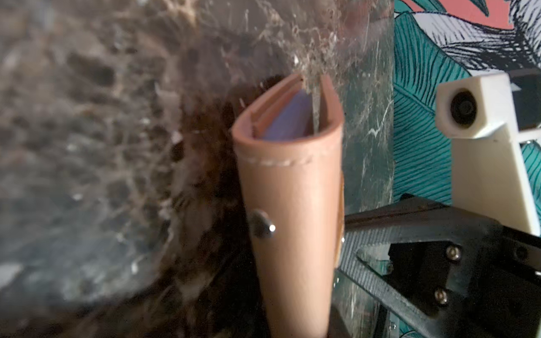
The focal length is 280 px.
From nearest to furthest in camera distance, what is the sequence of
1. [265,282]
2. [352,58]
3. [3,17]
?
[3,17]
[265,282]
[352,58]

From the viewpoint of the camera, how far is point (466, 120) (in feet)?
0.492

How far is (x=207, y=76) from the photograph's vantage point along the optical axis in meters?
0.077

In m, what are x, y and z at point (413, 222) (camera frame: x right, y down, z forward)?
(0.071, 0.025, 0.135)

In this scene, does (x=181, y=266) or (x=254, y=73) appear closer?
(x=181, y=266)

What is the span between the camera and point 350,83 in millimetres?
202

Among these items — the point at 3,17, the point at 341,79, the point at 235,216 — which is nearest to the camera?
the point at 3,17

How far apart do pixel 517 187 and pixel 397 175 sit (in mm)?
422

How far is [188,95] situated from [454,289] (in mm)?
146

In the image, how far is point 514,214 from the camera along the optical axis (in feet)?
0.454

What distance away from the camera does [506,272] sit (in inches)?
5.05

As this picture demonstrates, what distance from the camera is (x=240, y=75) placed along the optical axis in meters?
0.090

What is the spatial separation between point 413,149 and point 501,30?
8.55 inches

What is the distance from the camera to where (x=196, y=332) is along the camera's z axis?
7.9 centimetres

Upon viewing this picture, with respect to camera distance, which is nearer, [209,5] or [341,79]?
[209,5]

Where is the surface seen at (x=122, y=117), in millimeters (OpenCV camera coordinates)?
(-28, -9, 58)

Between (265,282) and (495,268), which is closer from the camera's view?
(265,282)

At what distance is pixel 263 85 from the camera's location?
0.101 meters

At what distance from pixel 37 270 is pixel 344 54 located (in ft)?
0.603

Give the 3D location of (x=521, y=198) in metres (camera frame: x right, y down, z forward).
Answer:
(0.129, 0.014, 0.135)

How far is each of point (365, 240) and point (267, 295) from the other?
84mm

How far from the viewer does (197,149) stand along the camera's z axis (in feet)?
0.248
